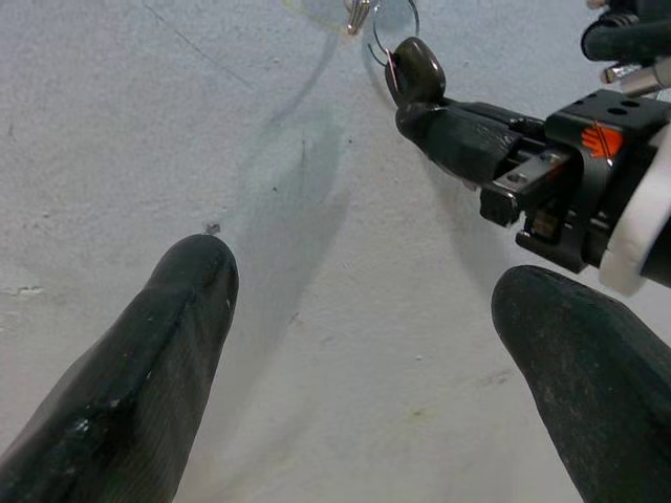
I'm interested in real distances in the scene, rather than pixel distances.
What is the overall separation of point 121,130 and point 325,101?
109 mm

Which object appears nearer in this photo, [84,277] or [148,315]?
[148,315]

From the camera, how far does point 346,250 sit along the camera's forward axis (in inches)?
11.05

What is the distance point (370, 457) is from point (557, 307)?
0.330 metres

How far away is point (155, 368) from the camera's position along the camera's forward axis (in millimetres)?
62

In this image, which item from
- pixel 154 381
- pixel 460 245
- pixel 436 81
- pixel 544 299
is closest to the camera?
pixel 154 381

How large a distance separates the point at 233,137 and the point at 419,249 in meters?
0.143

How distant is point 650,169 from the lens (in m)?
0.131

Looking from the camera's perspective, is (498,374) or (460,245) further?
(498,374)

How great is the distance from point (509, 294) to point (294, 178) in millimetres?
174

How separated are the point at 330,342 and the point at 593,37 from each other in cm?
23.4

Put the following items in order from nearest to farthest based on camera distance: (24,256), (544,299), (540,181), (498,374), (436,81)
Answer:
(544,299), (540,181), (436,81), (24,256), (498,374)

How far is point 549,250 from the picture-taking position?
0.163 m

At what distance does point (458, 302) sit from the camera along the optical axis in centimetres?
32.1

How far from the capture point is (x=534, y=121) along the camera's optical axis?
0.548 feet

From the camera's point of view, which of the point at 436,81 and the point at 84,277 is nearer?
the point at 436,81

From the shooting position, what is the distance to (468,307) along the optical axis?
325 millimetres

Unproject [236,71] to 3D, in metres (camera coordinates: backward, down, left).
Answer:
(-0.221, -0.094, 0.053)

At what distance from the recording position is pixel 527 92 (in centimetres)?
26.6

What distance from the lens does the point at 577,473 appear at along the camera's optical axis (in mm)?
73

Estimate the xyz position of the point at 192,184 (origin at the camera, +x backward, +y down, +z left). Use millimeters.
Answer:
(-239, -38, 82)

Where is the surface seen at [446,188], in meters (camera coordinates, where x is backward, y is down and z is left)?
(-0.279, -0.042, -0.071)

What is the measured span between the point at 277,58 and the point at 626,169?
0.170 m
